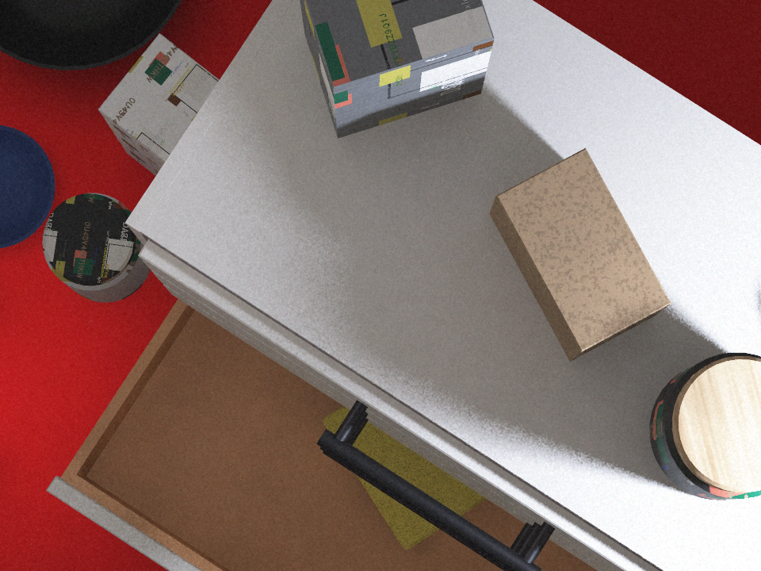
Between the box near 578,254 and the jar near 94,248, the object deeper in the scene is the jar.
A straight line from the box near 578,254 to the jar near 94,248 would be 0.52 m long.
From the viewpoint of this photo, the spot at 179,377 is 1.82 m away.
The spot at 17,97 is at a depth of 1.94 m.
